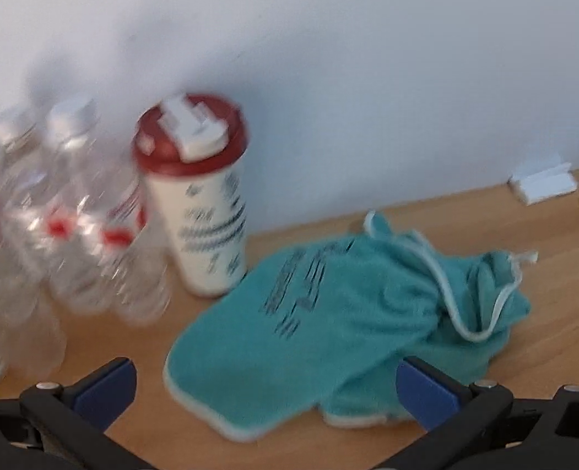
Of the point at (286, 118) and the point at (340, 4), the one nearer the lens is the point at (340, 4).
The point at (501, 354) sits 327 mm from the camera.
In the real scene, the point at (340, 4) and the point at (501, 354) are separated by 332 mm, point to point.
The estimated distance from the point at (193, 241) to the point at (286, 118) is 137 mm.
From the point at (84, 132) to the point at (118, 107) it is 59 mm.
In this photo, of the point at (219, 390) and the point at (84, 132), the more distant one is the point at (219, 390).
